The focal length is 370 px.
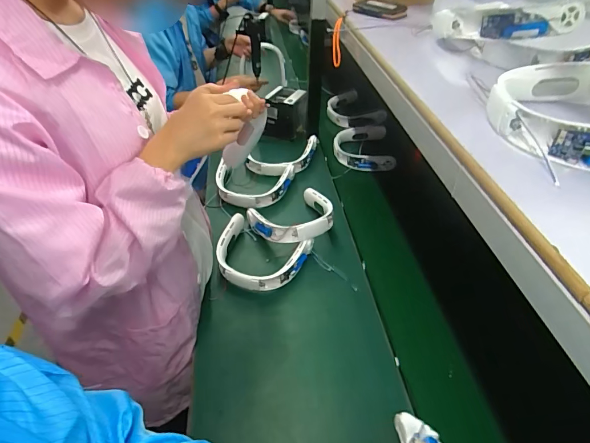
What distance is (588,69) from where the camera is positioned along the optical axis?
469 millimetres

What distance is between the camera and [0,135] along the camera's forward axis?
35.8cm

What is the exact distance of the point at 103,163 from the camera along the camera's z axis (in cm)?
47.4

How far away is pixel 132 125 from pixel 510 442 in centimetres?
76.0

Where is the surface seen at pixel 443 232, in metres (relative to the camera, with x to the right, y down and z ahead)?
(0.383, 0.027, 0.956)

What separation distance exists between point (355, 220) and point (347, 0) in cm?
58.7

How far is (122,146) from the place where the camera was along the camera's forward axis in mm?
492

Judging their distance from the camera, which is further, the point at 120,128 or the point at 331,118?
the point at 331,118

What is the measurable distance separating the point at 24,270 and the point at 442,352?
0.745 meters

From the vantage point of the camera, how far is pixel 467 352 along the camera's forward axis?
0.744 meters

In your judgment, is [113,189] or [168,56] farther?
[168,56]

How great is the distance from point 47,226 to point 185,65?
1.177m

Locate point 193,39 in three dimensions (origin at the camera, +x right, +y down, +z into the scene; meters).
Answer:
(-0.397, -0.713, 1.457)

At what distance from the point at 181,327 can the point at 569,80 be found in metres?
0.715

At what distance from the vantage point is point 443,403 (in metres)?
0.712

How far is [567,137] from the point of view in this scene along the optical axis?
38.5 centimetres

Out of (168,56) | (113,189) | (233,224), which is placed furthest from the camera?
(168,56)

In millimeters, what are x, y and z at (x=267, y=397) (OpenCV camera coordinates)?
(-52, 328, 692)

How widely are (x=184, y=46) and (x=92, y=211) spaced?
3.701 ft

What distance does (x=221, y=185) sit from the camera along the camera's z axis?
3.577ft

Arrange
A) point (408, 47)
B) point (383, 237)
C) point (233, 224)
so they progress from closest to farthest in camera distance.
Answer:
1. point (408, 47)
2. point (233, 224)
3. point (383, 237)

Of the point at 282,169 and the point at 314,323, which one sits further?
the point at 282,169

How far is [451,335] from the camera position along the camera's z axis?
78.9 centimetres
